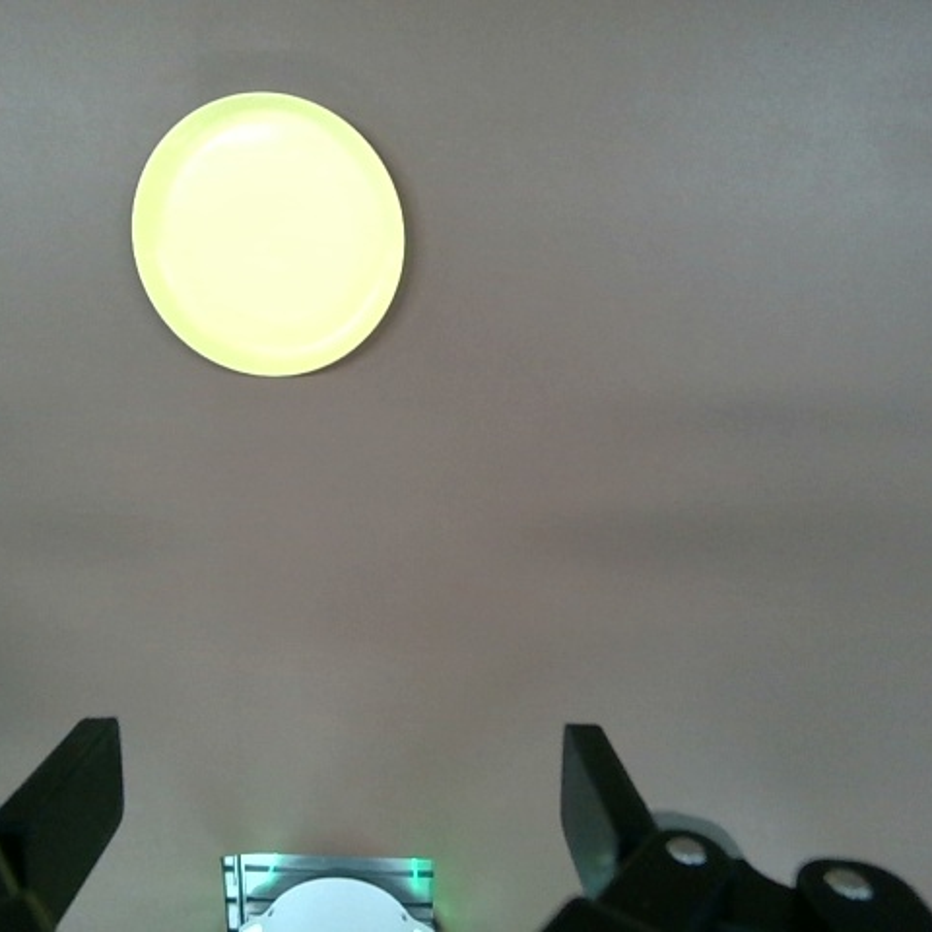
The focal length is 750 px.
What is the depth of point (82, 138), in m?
0.507
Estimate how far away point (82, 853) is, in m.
0.132
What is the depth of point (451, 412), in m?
0.562
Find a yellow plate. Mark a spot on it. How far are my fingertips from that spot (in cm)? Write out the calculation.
Where the fingertips would meet: at (349, 742), depth ≈ 16.4 cm
Yellow plate: at (266, 218), depth ≈ 51.9 cm
Ahead = object depth − fingertip depth = 51.9 − 16.4 = 35.5 cm
Right of the fingertips ≈ -8.1 cm
Down from the fingertips ≈ -23.3 cm
Straight-line distance = √(ahead² + right² + down²) = √(35.5² + (-8.1)² + (-23.3)²) = 43.2 cm
